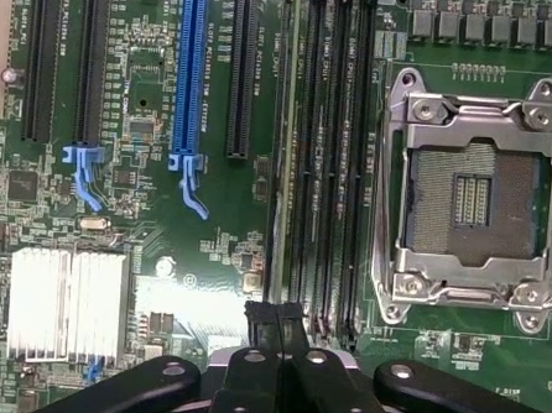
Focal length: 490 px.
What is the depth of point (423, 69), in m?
0.197
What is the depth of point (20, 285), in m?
0.190
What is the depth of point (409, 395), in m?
0.087
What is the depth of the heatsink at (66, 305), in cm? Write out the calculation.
True size ≈ 4.5 cm
Opposite edges: (10, 303), (125, 309)
Apparent size = √((125 − 10)² + (309 − 303)²) = 115 px
Depth = focal length × true size / apparent size = 490 × 4.5 / 115 = 19.2 cm
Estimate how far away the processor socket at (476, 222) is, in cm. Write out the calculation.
True size ≈ 8.2 cm
Opposite edges: (471, 305), (486, 98)
Apparent size = √((486 − 471)² + (305 − 98)²) = 208 px
Depth = focal length × true size / apparent size = 490 × 8.2 / 208 = 19.3 cm
